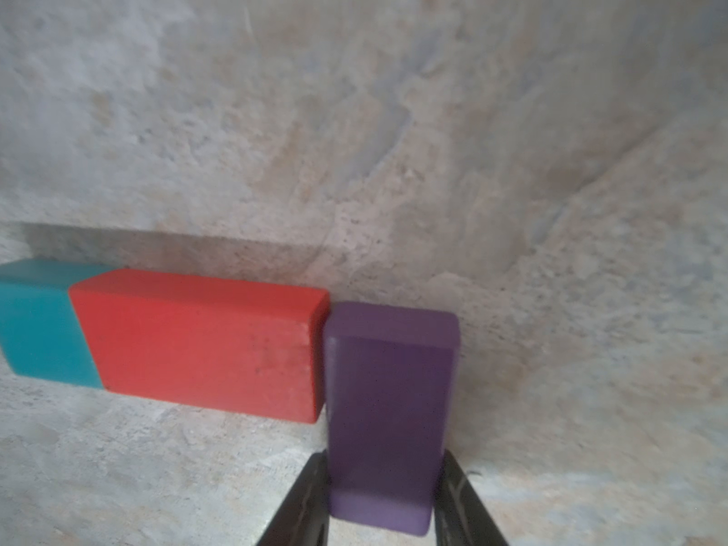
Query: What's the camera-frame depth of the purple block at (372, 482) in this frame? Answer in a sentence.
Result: It's 0.08 meters away.
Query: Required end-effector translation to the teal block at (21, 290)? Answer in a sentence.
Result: The teal block at (21, 290) is 0.09 meters left, 0.05 meters up and 0.00 meters forward.
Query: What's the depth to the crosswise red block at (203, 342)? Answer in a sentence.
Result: The camera is 0.07 meters from the crosswise red block at (203, 342).
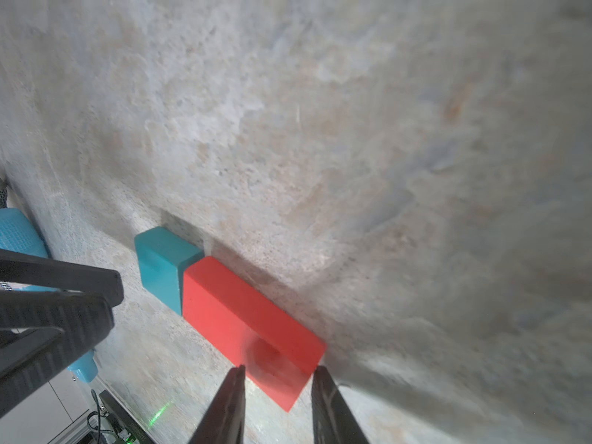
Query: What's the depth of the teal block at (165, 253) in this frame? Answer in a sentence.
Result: It's 0.11 meters away.
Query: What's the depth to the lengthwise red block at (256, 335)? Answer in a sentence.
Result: The camera is 0.09 meters from the lengthwise red block at (256, 335).
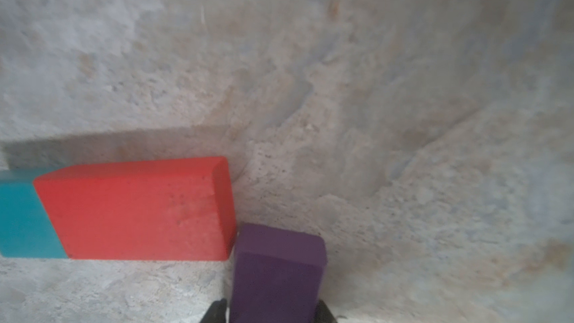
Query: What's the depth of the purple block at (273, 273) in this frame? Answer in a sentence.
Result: It's 0.07 meters away.
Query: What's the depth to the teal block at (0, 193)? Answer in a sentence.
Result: The camera is 0.08 meters from the teal block at (0, 193).
